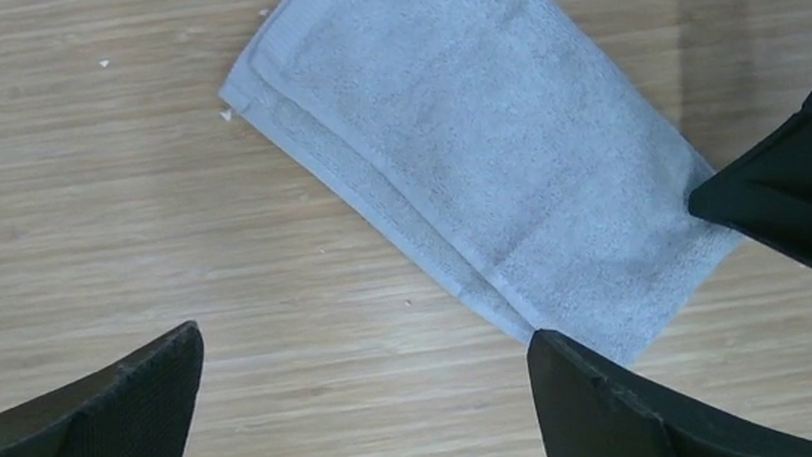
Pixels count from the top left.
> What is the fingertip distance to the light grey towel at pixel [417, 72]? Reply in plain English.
The light grey towel at pixel [417, 72] is located 168 millimeters from the end effector's fingertips.
